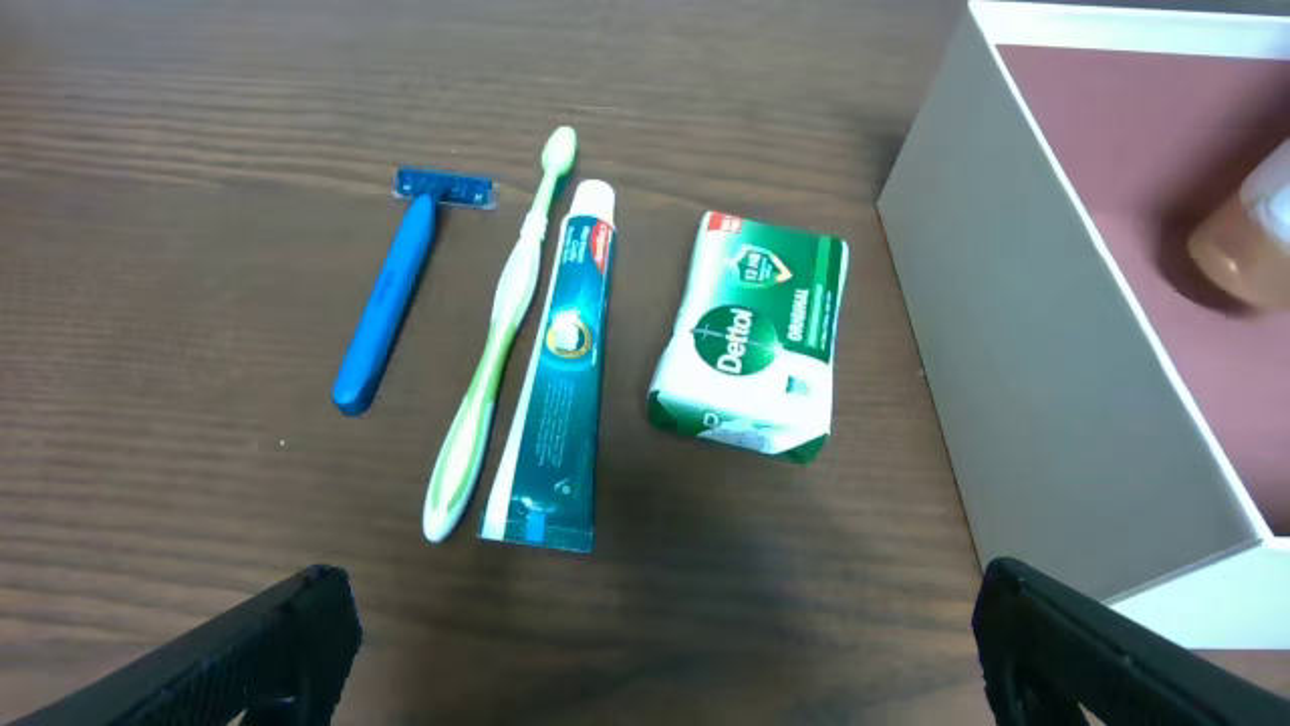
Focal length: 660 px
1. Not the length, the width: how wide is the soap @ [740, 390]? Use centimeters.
5.2 cm
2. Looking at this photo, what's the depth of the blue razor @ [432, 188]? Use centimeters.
27.4 cm
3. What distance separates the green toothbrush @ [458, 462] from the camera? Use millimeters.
204 mm
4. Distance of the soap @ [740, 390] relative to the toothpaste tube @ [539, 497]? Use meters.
0.070 m
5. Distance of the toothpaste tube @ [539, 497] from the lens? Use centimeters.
19.9 cm
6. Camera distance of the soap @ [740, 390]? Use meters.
0.202 m
